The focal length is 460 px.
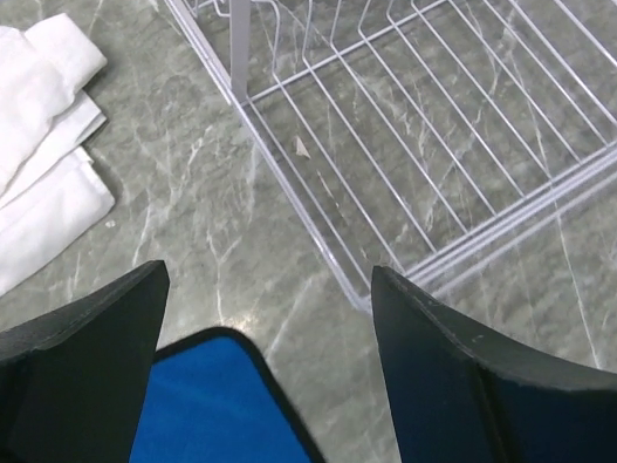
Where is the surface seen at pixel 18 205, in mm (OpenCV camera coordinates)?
(-243, -21, 369)

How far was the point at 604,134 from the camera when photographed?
417mm

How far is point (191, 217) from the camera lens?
38.7 centimetres

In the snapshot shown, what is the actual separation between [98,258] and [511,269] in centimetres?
34.2

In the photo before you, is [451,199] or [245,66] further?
[451,199]

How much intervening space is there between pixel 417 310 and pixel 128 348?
7.1 cm

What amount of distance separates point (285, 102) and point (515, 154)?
0.210 metres

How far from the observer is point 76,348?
0.086 meters

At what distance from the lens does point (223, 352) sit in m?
0.355

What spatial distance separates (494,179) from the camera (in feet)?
1.322

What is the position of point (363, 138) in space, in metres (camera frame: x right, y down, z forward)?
(0.049, -0.082, 0.409)

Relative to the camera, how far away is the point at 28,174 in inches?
14.83

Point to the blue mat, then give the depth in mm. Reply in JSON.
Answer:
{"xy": [206, 428], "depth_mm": 342}

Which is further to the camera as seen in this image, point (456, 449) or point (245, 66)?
point (245, 66)

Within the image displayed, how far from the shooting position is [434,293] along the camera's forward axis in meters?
0.377

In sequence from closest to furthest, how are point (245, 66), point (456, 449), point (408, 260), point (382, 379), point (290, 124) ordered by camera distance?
1. point (456, 449)
2. point (245, 66)
3. point (382, 379)
4. point (408, 260)
5. point (290, 124)

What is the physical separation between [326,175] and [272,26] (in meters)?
0.162

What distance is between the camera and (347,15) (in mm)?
441
